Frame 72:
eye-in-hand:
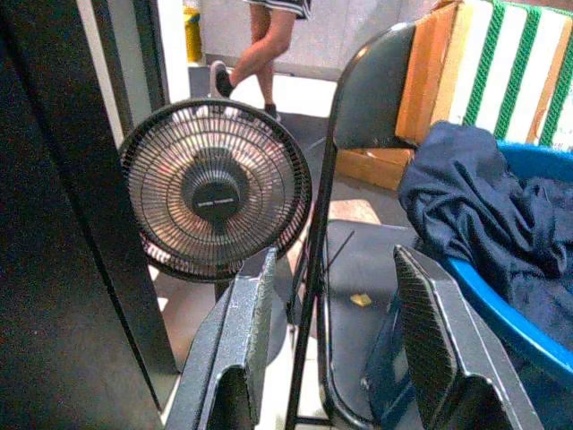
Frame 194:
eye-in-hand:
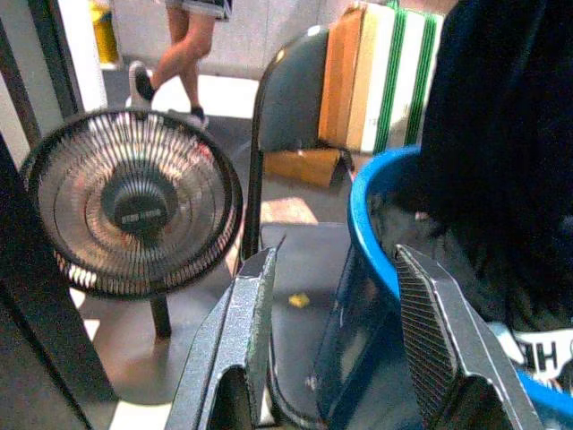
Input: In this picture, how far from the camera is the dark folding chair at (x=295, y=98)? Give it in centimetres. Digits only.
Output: 48.9
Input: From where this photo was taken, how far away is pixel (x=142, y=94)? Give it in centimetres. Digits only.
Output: 122.7
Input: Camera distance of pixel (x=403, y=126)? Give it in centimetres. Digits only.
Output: 42.5
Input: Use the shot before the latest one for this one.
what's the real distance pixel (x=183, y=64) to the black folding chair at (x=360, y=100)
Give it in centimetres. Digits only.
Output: 77.8
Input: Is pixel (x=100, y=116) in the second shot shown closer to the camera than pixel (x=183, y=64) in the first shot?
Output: Yes
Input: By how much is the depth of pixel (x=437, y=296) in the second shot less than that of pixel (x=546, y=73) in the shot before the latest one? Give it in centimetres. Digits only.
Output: 30.6
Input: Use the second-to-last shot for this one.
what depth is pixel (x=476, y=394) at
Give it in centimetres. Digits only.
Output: 6.7
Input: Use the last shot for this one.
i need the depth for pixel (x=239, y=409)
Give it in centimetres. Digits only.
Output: 7.1
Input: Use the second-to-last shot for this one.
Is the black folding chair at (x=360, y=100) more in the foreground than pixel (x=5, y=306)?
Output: No
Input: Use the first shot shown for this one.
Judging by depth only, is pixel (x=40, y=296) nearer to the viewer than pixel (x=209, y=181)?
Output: Yes
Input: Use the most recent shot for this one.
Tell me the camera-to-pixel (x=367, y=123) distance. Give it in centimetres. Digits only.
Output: 41.5
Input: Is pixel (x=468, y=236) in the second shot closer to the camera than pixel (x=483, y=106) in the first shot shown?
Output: Yes
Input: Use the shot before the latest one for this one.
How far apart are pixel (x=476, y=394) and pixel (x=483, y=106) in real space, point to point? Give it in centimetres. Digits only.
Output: 39.8
